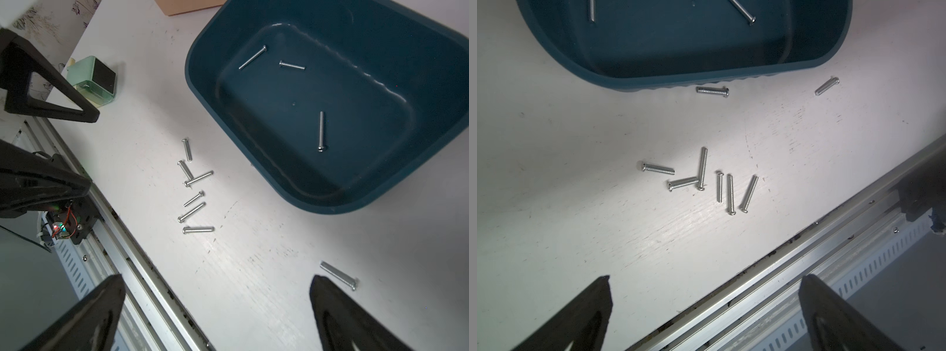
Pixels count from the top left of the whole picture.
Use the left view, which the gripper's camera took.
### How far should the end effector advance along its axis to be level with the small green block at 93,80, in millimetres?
318 mm.

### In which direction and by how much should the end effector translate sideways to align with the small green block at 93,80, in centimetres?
Left by 21.4 cm.

